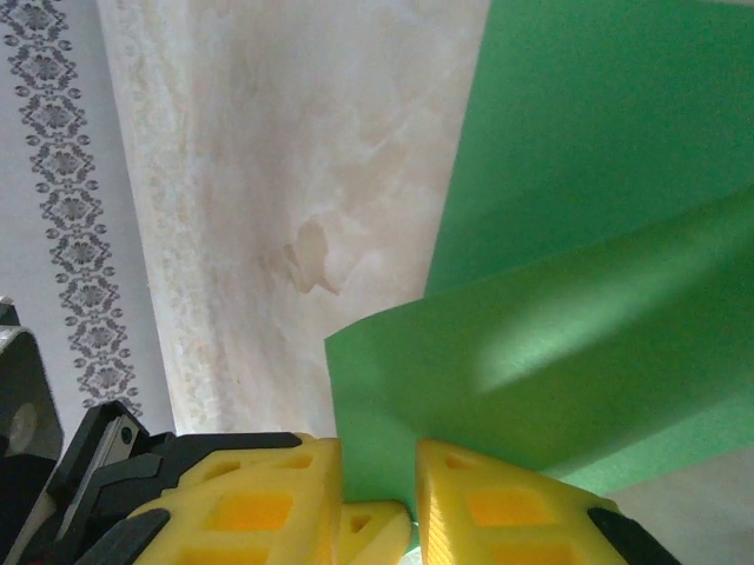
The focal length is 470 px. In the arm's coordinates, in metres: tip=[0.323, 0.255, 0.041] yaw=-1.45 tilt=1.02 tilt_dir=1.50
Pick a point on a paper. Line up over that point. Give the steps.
Paper: pixel (566, 341)
Spot straight below the gripper: (417, 447)
Offset right in the image: about 0.025 m
Offset up in the image: about 0.030 m
Image right, in the arm's axes = (cos(yaw), sin(yaw)) = (cos(-1.45), sin(-1.45)) = (0.121, -0.993)
Image up, in the arm's axes = (-sin(yaw), cos(yaw)) = (0.993, 0.121)
Move = offset right * image right + offset up * image up = 0.025 * (0.121, -0.993) + 0.030 * (0.993, 0.121) = (0.033, -0.021) m
Goal = tip + move = (0.323, 0.255) + (0.033, -0.021) = (0.356, 0.234) m
Length of the move = sqrt(0.033^2 + (-0.021)^2) = 0.039 m
Lined up before moving (within 0.02 m)? 0.039 >= 0.02, so no
